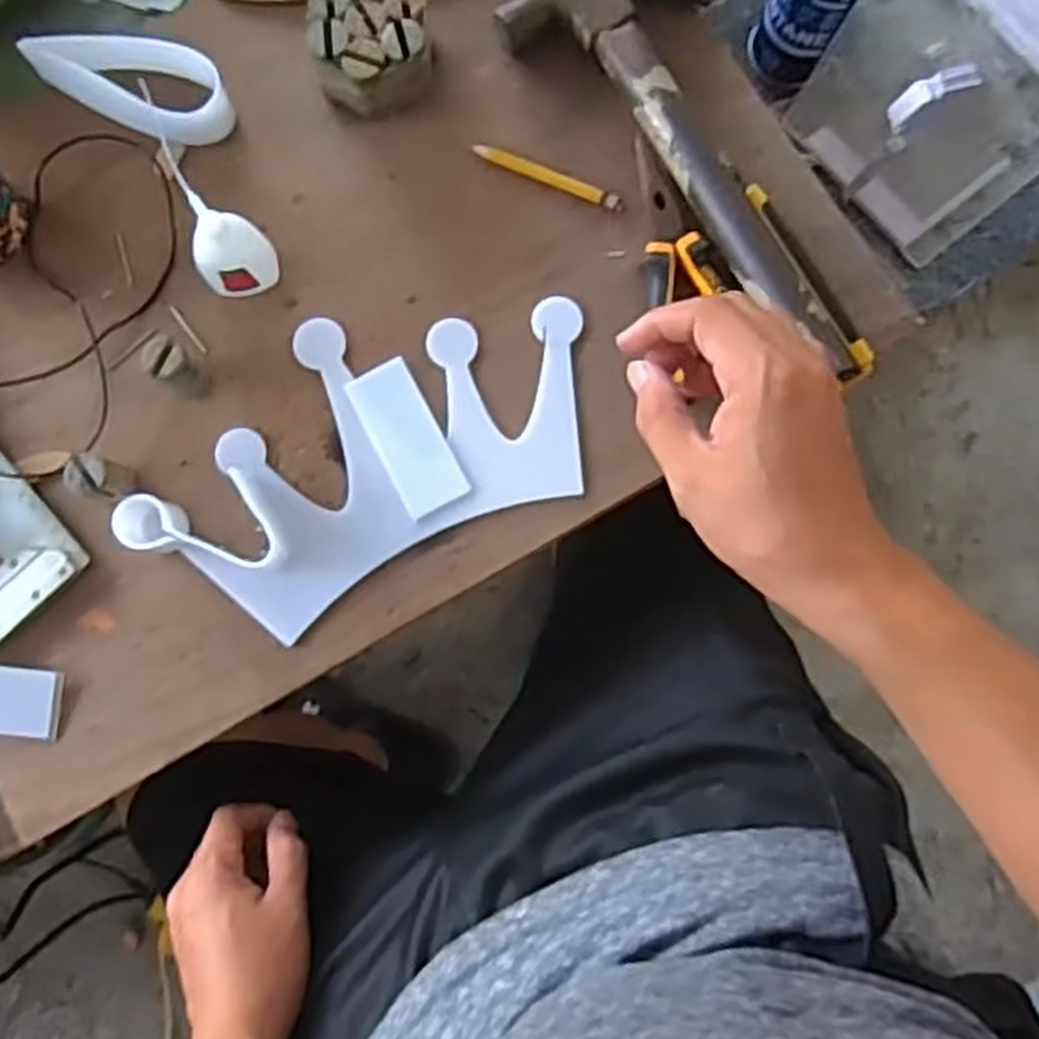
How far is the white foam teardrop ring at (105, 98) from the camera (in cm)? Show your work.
Endpoints: (17, 41), (237, 119)
Real size ≈ 14.6 cm
Size in the image = √((237 − 17)² + (119 − 41)²) = 233 px
Focal length ≈ 950 px
Depth = focal length × real size ÷ size in the image = 950 × 14.6 ÷ 233 = 59.5 cm
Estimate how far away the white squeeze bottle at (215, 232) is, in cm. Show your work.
Endpoints: (161, 157), (281, 278)
Real size ≈ 9.5 cm
Size in the image = √((281 − 161)² + (278 − 157)²) = 170 px
Depth = focal length × real size ÷ size in the image = 950 × 9.5 ÷ 170 = 53.1 cm
